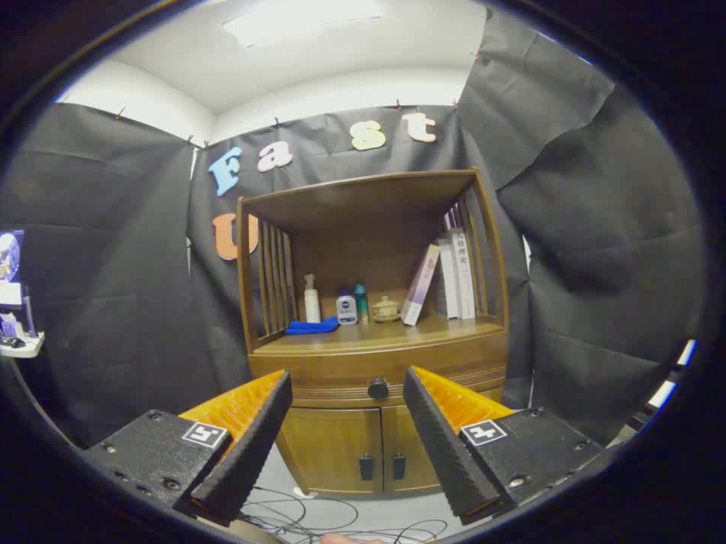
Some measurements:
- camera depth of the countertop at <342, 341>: 51.4 centimetres.
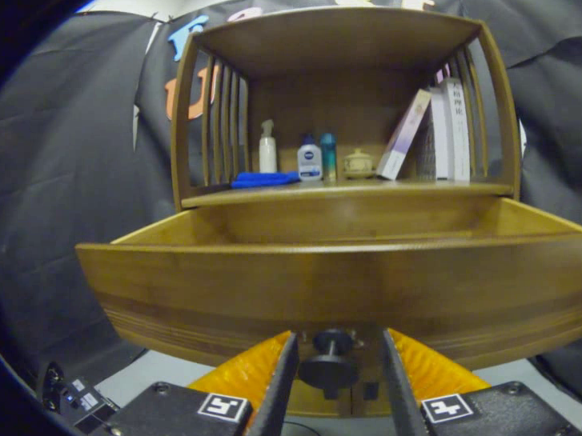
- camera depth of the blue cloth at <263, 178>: 57.1 centimetres.
